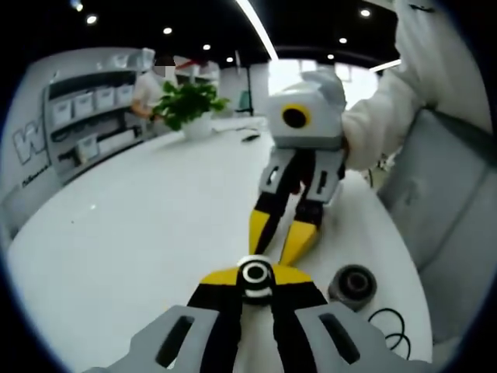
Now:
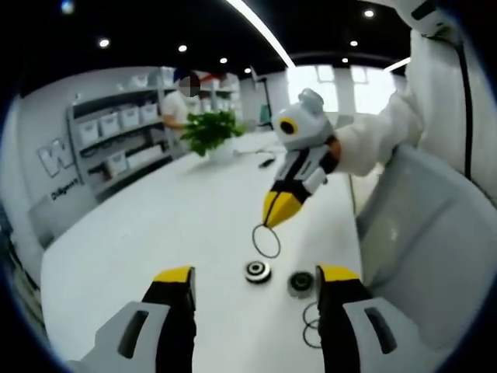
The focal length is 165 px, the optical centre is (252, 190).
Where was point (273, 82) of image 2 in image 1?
[255, 72]
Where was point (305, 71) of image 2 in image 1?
[288, 64]
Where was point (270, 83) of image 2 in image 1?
[252, 72]
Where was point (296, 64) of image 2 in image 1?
[279, 57]
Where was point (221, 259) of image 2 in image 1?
[200, 254]
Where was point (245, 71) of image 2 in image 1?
[227, 60]
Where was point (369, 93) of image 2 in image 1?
[351, 91]
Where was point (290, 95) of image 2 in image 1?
[270, 87]
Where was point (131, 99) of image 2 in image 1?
[109, 79]
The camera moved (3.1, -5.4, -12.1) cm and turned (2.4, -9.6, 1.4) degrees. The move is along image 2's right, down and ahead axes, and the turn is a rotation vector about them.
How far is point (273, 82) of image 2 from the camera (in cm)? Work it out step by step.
Same point in image 1: (255, 72)
Lens distortion: too large to triangulate
Depth ≈ 444.0 cm
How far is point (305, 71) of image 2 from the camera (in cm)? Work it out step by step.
Same point in image 1: (288, 64)
Lens distortion: too large to triangulate
Depth ≈ 391.6 cm
